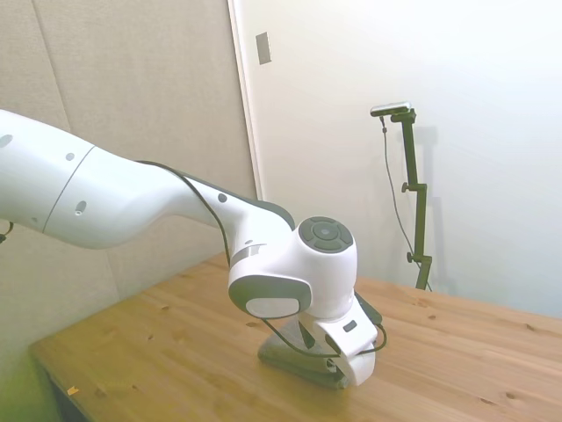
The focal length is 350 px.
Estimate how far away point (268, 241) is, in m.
0.47
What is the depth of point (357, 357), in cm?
49.1
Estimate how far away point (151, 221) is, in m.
0.42
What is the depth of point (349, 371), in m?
0.52
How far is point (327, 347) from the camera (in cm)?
55.9
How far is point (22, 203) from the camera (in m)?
0.33
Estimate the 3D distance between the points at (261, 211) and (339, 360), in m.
0.27
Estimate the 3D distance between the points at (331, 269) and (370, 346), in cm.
16.0
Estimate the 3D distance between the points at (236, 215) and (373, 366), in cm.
30.3
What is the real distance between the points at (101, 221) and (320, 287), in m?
0.27
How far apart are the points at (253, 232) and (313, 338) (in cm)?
30.6
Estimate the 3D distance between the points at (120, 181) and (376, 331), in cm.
38.8
